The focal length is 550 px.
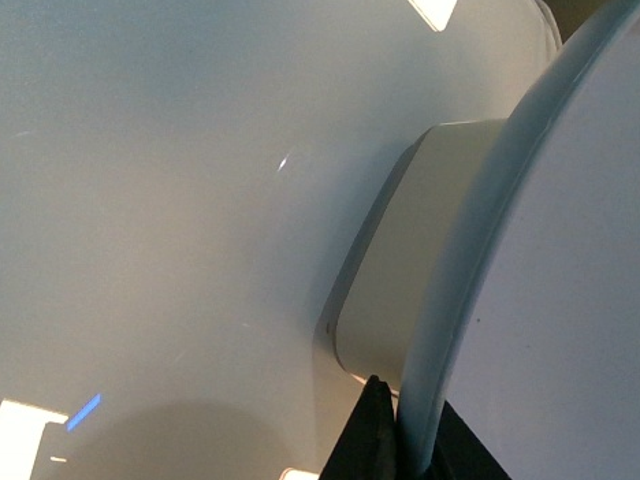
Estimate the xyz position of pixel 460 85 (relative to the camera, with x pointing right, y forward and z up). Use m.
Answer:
(0.141, 0.552, 0.155)

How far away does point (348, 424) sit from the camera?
0.264ft

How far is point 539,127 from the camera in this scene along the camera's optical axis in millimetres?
80

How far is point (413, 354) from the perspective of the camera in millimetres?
85

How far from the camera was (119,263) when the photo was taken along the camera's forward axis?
35.8cm

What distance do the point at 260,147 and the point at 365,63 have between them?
0.130 metres

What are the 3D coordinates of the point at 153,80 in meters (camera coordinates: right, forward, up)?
(-0.108, 0.367, 0.103)

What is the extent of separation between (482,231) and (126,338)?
32.6cm

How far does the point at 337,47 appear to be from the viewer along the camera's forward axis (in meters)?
0.457

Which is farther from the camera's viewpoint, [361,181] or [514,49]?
[514,49]

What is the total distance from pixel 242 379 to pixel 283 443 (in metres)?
0.072

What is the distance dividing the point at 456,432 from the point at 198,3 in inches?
14.66

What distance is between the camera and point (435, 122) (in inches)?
20.93

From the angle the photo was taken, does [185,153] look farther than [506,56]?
No

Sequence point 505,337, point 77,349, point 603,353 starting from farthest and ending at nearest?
1. point 77,349
2. point 603,353
3. point 505,337

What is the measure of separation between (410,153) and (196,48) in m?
0.212

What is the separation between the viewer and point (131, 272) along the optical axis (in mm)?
363

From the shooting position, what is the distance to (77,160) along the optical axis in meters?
0.340

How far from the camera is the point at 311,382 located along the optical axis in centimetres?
45.2

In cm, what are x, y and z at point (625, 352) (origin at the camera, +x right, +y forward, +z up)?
(8.7, 14.8, -3.2)

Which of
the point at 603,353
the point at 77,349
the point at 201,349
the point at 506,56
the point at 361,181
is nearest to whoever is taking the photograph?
the point at 603,353

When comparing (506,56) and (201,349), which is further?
(506,56)

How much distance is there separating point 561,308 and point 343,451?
0.254 ft
